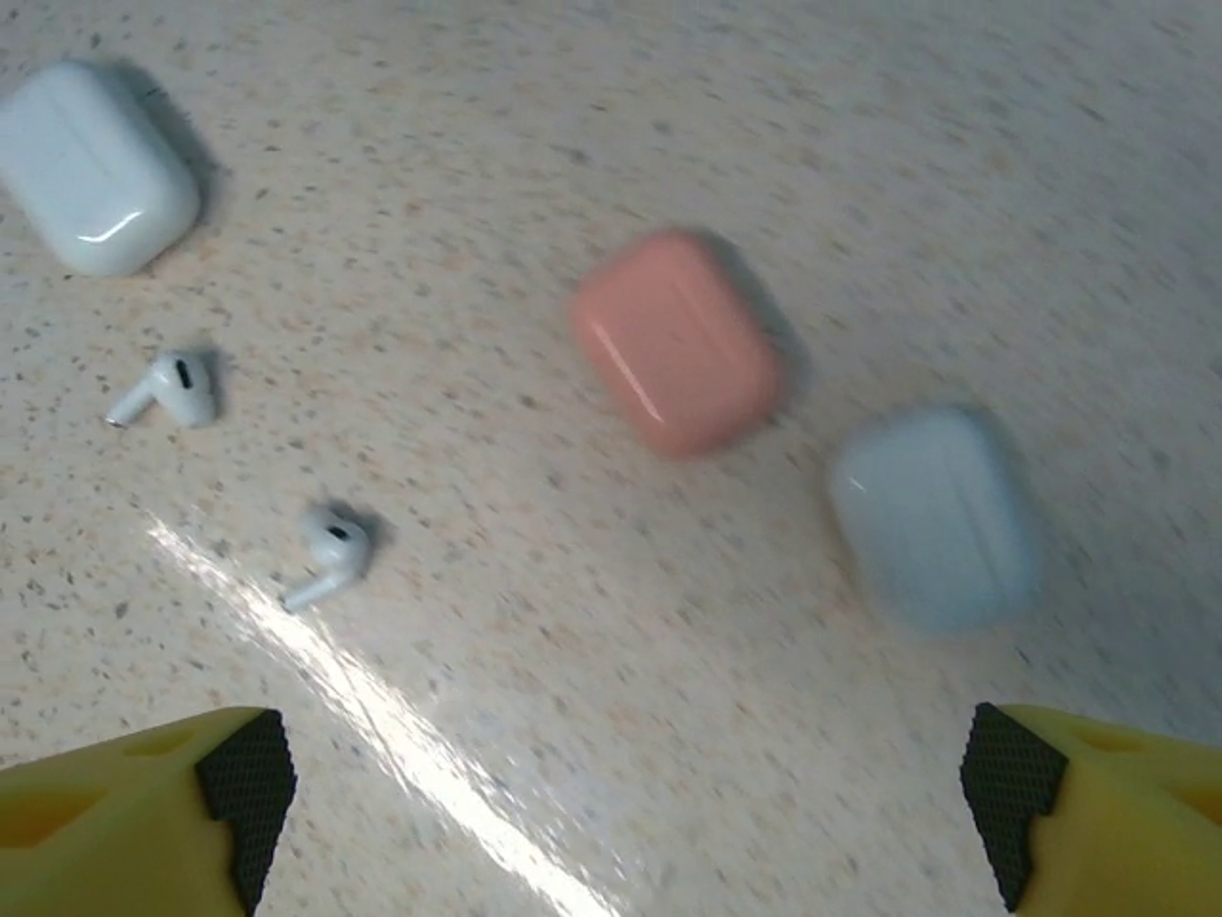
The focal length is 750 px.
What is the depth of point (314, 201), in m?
0.224
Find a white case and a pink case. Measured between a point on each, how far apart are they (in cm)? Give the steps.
White case: at (94, 167), depth ≈ 20.7 cm
Pink case: at (678, 342), depth ≈ 19.6 cm
Gap in the image plane ≈ 17.1 cm
Depth gap = 20.7 - 19.6 = 1.1 cm
Distance = sqrt(gap in the image plane^2 + depth gap^2) = sqrt(17.1^2 + 1.1^2) = 17.1 cm
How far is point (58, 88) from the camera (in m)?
0.209
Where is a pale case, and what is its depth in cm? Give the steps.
Pixel: (936, 518)
Edges: (900, 413), (977, 625)
Size in pixels = sqrt((977 - 900)^2 + (625 - 413)^2) = 226 px
Physical size ≈ 5.8 cm
Distance from the camera = focal length * physical size / size in pixels = 750 * 5.8 / 226 = 19.2 cm
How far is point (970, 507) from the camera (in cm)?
19.1
